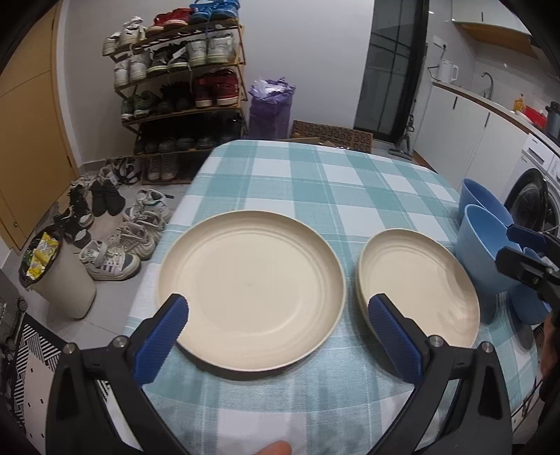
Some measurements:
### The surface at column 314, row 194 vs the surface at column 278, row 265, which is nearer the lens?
The surface at column 278, row 265

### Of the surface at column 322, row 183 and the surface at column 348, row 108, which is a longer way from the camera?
The surface at column 348, row 108

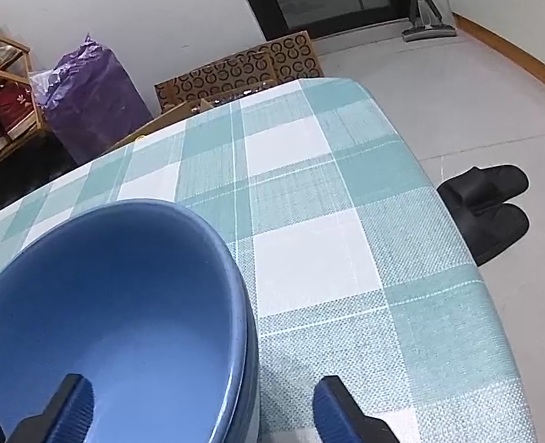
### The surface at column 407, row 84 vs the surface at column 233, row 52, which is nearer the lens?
The surface at column 233, row 52

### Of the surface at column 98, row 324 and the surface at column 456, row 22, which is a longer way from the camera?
The surface at column 456, row 22

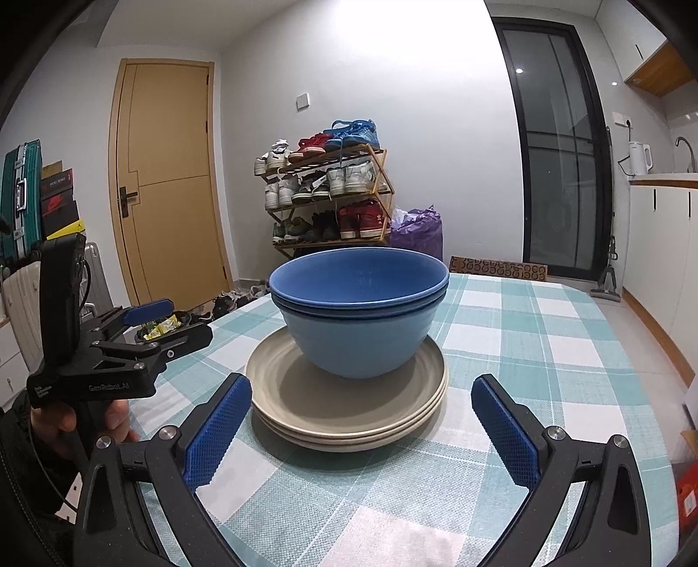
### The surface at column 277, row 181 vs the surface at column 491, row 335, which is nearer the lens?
The surface at column 491, row 335

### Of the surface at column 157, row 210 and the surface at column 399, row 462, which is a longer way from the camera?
The surface at column 157, row 210

